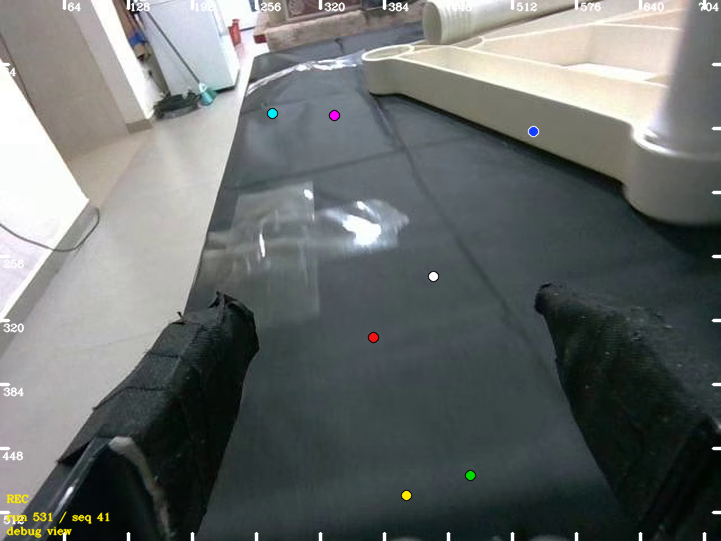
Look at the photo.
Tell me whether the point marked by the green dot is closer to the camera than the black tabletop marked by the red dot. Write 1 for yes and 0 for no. 1
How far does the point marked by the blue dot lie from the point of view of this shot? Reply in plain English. 0.316 m, roughly.
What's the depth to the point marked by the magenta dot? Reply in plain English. It's about 0.443 m away.
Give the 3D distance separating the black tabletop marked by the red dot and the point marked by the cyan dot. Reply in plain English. About 0.373 m apart.
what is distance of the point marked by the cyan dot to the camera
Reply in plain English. 0.489 m or so.
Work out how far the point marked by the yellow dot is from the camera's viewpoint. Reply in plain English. Around 0.135 m.
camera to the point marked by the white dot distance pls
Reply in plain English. About 0.216 m from the camera.
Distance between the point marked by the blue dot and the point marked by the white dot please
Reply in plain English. Around 0.166 m, point to point.
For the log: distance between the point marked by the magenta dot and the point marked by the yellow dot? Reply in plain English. Straight line: 0.380 m.
